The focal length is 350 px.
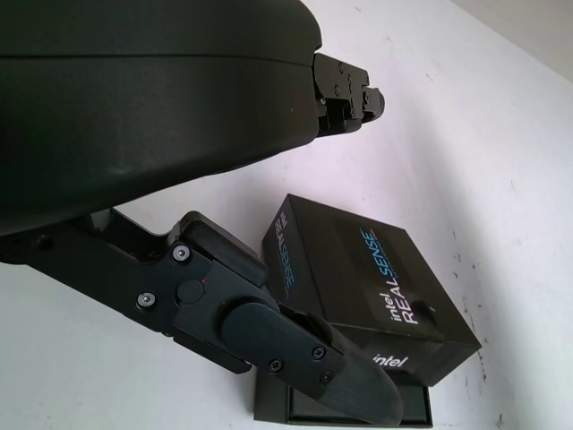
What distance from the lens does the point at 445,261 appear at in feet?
1.04

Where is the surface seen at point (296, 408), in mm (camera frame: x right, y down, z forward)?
(5, 88, 157)

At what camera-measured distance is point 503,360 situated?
0.30m

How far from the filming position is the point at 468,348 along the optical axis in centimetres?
18.3

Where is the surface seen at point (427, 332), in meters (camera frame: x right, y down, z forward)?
(0.070, 0.059, 0.172)

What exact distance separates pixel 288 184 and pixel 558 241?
380mm

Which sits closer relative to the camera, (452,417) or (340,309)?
(340,309)

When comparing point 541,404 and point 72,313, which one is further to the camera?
point 541,404

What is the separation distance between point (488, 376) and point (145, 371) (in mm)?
266

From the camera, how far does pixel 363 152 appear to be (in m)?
0.33

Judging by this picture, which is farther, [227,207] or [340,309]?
[227,207]

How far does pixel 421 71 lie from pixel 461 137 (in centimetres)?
10.2

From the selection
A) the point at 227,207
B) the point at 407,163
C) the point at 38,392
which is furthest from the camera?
the point at 407,163

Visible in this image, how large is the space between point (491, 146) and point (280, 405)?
0.43m

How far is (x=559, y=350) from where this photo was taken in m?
0.34

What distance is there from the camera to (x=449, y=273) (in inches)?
12.37

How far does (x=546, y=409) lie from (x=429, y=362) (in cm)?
21.1

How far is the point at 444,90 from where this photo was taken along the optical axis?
18.14 inches

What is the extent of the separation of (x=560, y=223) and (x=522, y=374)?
0.25 meters

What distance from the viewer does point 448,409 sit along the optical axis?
25.1cm

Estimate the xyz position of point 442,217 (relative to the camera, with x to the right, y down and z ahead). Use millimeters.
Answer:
(153, 5, 343)

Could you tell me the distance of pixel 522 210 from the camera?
42.4 centimetres

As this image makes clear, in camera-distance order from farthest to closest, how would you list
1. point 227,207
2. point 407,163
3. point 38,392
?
point 407,163 → point 227,207 → point 38,392
